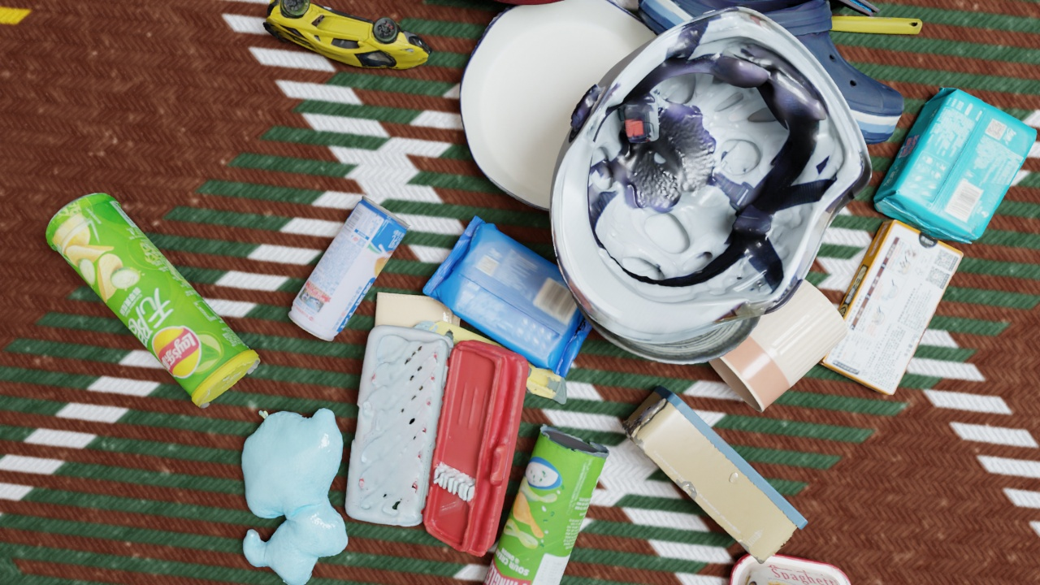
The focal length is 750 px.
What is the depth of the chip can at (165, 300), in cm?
70.3
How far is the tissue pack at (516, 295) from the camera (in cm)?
70.4
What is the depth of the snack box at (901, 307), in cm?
71.3
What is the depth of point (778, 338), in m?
0.654
